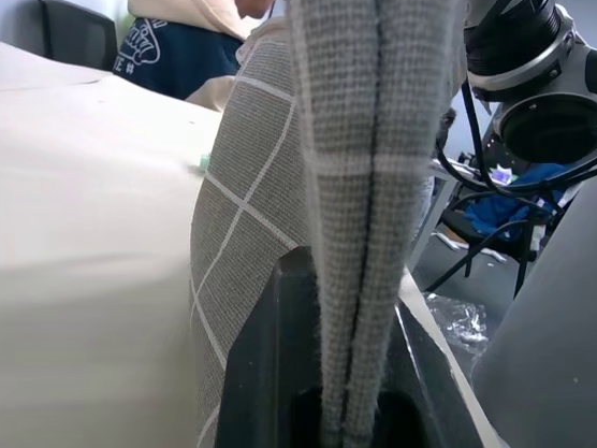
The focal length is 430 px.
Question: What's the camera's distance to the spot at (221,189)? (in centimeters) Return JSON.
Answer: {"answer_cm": 13.8}

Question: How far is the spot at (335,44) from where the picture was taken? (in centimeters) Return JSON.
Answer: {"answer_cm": 5.7}

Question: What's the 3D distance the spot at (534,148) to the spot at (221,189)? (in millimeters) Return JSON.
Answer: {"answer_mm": 250}

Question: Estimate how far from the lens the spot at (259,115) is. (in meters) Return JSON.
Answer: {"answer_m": 0.129}

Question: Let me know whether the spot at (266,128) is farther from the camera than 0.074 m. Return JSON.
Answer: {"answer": true}

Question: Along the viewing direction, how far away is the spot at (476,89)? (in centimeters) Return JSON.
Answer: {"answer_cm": 28.4}

